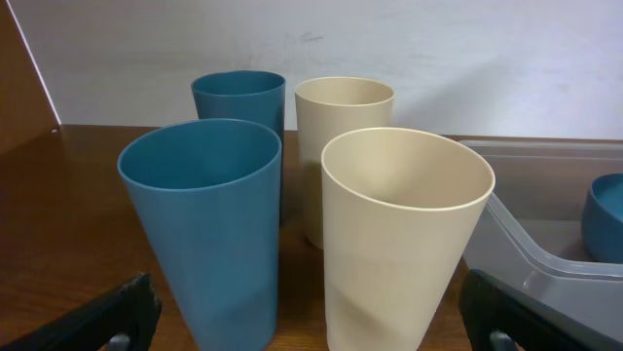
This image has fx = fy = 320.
Which half of the photo, right or left, would you crop off to get rid of the part of the blue bowl @ 602,215? Right
Dragging the blue bowl @ 602,215 to the left in the image: away from the centre or toward the centre? Toward the centre
